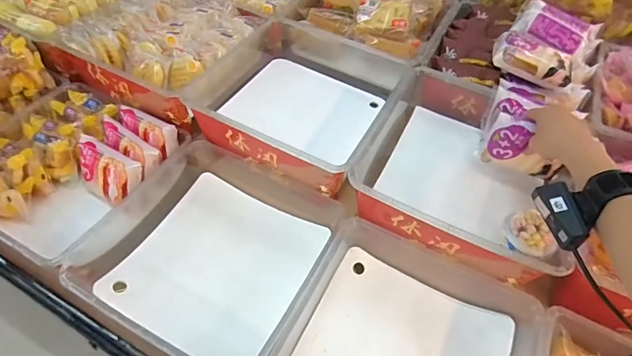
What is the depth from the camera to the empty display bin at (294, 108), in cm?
71.0
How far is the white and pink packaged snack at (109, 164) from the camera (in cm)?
65.4
